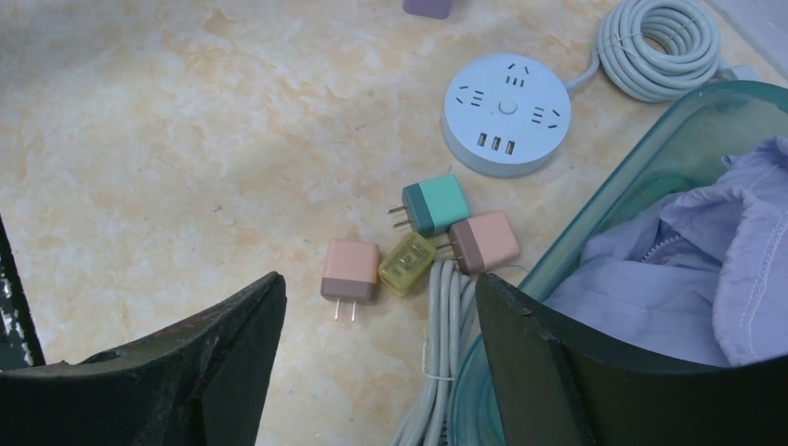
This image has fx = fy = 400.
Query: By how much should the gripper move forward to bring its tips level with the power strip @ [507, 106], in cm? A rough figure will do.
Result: 22cm from the fingertips.
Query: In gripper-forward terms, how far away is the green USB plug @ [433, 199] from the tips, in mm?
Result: Around 143mm forward.
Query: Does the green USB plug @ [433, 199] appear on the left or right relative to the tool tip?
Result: For the green USB plug @ [433, 199], it's right.
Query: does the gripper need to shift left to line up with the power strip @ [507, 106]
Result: No.
